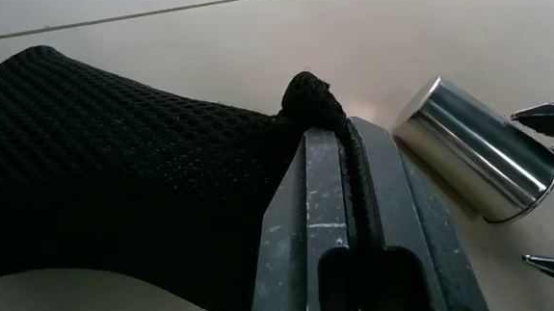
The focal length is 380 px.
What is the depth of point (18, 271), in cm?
12.5
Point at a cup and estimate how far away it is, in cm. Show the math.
Location: (476, 150)
Edges: (449, 183), (503, 118)
Apparent size = sqrt((503 - 449)^2 + (183 - 118)^2) = 85 px
True size: about 5.1 cm
Distance from the camera = focal length * true size / apparent size = 380 * 5.1 / 85 = 22.8 cm
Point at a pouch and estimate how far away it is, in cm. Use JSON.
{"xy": [119, 169], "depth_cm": 12.0}
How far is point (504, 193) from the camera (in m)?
0.216
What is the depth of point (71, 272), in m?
0.130
